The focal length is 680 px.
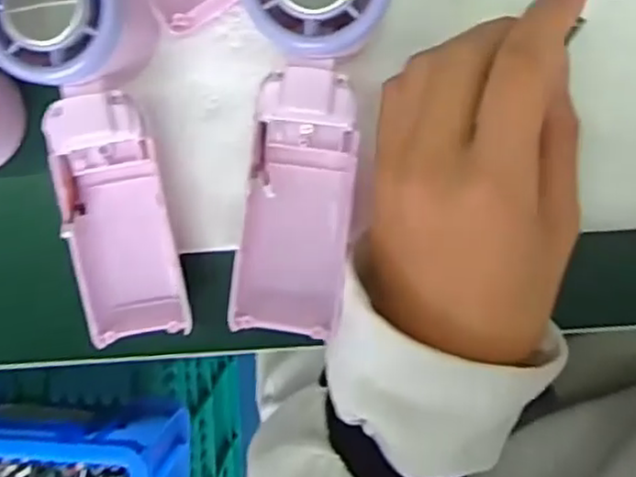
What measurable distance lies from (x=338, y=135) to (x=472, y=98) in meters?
0.061

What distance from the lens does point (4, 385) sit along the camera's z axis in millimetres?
654

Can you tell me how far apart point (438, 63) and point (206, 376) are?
0.732 metres

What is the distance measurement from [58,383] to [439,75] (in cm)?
55.7

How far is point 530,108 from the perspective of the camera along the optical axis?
22.2cm

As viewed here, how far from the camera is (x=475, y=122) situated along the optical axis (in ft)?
0.743

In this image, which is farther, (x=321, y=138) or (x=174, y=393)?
(x=174, y=393)

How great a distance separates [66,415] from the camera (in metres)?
0.687

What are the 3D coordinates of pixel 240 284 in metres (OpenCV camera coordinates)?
(-0.031, 0.016, 0.279)

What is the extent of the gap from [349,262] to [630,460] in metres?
0.183

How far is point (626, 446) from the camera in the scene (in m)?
0.361

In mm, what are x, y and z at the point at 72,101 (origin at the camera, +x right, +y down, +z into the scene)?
(-99, -56, 265)

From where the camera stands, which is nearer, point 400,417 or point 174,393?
point 400,417

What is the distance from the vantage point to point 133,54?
10.92 inches

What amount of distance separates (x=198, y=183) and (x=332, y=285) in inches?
3.07

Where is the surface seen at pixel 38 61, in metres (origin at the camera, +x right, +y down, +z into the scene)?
(-0.107, -0.068, 0.251)

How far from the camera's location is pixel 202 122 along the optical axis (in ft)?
0.981

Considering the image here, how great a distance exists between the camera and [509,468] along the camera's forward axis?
390 mm

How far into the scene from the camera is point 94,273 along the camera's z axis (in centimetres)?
29.6

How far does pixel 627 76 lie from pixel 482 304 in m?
0.121
